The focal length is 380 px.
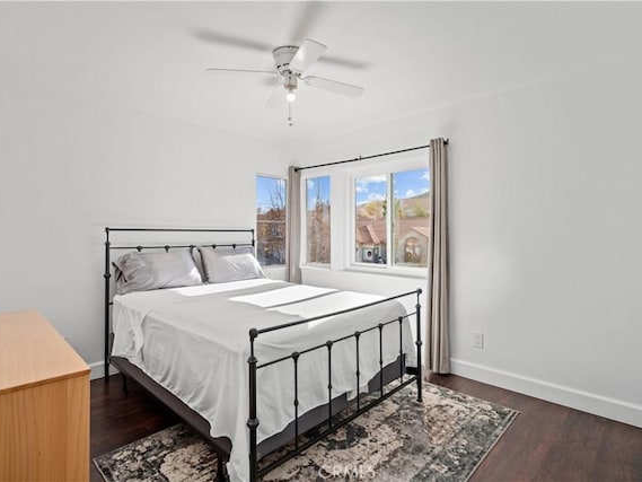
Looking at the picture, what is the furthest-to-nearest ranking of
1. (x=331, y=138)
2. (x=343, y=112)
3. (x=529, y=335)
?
1. (x=331, y=138)
2. (x=343, y=112)
3. (x=529, y=335)

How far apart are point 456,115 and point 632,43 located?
126cm

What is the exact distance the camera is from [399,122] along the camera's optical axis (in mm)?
3763

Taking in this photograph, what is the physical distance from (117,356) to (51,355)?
206cm

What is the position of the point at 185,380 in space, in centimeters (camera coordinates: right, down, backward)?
(-76, 79, -213)

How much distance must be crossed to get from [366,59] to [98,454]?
2.94 m

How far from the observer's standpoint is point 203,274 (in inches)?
146

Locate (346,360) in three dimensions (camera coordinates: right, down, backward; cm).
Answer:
(16, 72, -227)

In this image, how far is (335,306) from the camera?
2.57 metres

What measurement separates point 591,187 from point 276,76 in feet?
7.72

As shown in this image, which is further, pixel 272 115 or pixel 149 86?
pixel 272 115

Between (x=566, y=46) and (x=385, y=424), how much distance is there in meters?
2.67

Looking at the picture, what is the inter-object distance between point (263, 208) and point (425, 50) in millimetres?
2856

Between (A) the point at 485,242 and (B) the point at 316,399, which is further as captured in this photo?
(A) the point at 485,242

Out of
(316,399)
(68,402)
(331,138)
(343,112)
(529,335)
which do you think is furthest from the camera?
(331,138)

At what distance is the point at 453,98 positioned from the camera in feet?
10.6

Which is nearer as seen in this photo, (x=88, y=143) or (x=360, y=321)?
(x=360, y=321)

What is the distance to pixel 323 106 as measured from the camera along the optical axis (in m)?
3.53

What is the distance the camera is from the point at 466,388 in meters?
3.02

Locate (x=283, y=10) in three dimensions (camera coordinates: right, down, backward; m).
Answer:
(-0.20, -1.21, -1.98)

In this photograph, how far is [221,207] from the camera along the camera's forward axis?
4.23 meters

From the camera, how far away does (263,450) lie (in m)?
1.79

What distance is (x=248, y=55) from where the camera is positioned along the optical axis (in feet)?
8.08
